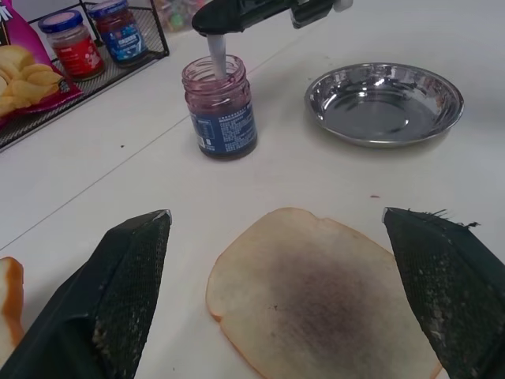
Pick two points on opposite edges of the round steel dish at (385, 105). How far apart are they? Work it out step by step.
True size ≈ 13.6 cm
Edges: (306, 105), (462, 105)
Apparent size = 462 - 306 = 156 px
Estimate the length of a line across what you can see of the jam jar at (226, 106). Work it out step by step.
True size ≈ 5.2 cm
Edges: (190, 112), (251, 102)
Apparent size = sqrt((251 - 190)^2 + (112 - 102)^2) = 62 px
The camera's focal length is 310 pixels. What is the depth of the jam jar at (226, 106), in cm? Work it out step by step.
Distance from the camera = focal length * true size / apparent size = 310 * 5.2 / 62 = 26.0 cm
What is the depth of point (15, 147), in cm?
36.7
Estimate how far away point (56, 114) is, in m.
0.40
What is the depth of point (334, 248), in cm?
20.0
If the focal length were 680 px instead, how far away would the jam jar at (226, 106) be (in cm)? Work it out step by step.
Distance from the camera = focal length * true size / apparent size = 680 * 5.2 / 62 = 57.0 cm
